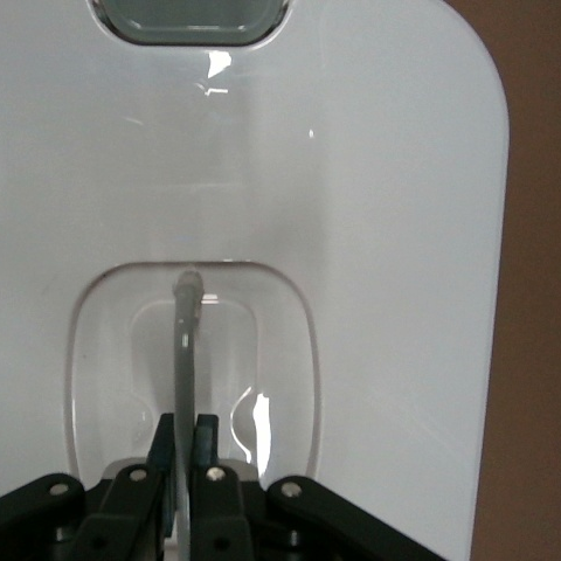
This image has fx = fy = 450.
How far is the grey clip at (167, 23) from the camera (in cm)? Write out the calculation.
Physical size ≈ 5.9 cm
Edges: (103, 23), (279, 23)
Size in the image = 279 − 103 = 176 px
Distance = focal length × physical size ÷ size in the image = 450 × 5.9 ÷ 176 = 15.1 cm
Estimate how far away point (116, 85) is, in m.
0.15
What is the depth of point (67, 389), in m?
0.17
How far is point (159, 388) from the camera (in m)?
0.17
